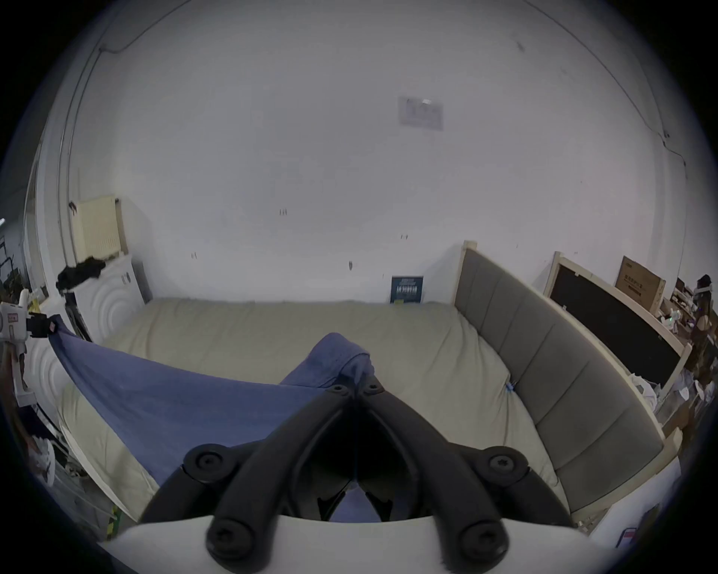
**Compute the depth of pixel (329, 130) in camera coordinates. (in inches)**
32.1 in

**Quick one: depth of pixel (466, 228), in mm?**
1031 mm

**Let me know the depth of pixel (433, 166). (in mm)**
893 mm

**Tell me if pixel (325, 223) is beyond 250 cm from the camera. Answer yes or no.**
No

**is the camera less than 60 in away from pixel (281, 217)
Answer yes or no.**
Yes

